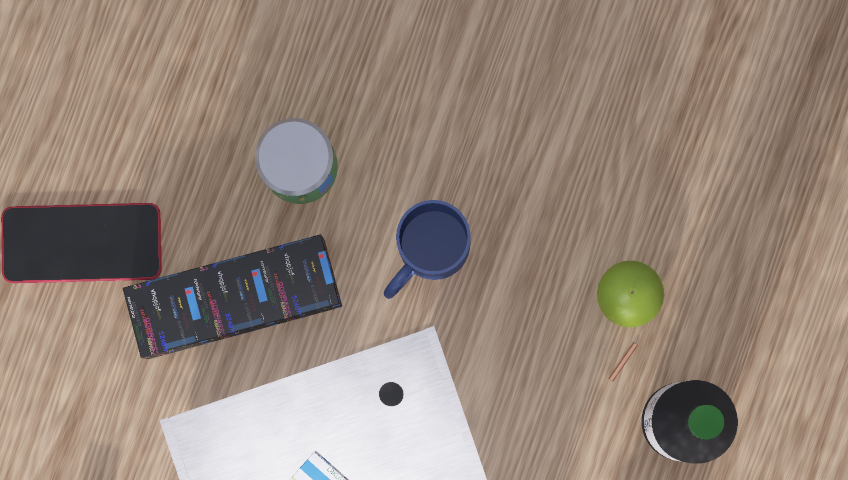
Q1. Give the 3D distance separating the box seen at x=232, y=297 and the bottle seen at x=690, y=421.
A1. Best guess: 1.6 feet.

Q2. What's the z-distance of the cap seen at x=391, y=394 from the camera?
A2. It's 8.2 feet away.

Q3. From the viewpoint of this shot, is the surface at x=626, y=289 under 4.1 feet away? (Y/N)
A3. N.

Q4. Depth to the mug seen at x=430, y=243, please.
A4. I'd estimate 9.1 feet.

Q5. distance the mug seen at x=430, y=243 and the cap seen at x=391, y=394
A5. I'd say 1.0 feet.

Q6. what is distance of the box seen at x=232, y=297 to the camera
A6. It's about 8.9 feet away.

